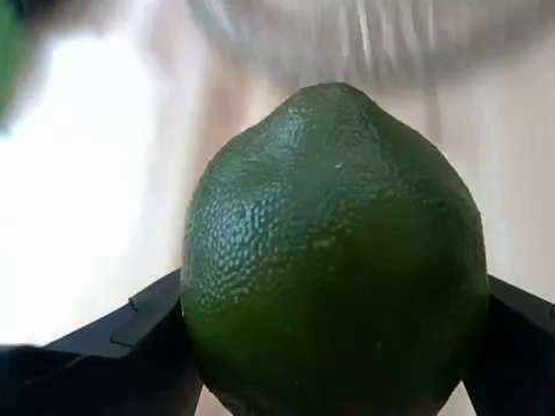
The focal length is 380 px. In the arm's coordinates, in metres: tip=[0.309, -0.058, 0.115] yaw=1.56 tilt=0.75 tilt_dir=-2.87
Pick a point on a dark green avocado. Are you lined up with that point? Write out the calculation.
Dark green avocado: pixel (335, 252)
Spot straight below the gripper: (335, 273)
Offset right in the picture ≈ 0.008 m
Offset up in the picture ≈ -0.006 m, ignoring height (the point only appears above the landing spot because of the viewpoint)
Picture right, in the arm's axes = (cos(yaw), sin(yaw)) = (cos(1.56), sin(1.56)) = (0.011, 1.000)
Picture up, in the arm's axes = (-sin(yaw), cos(yaw)) = (-1.000, 0.011)
Move = offset right * picture right + offset up * picture up = 0.008 * (0.011, 1.000) + (-0.006) * (-1.000, 0.011) = (0.006, 0.008) m
Target = tip + move = (0.309, -0.058) + (0.006, 0.008) = (0.315, -0.050) m
Length of the move = sqrt(0.006^2 + 0.008^2) = 0.010 m
Lined up (within 0.02 m)? 0.010 < 0.02, so yes
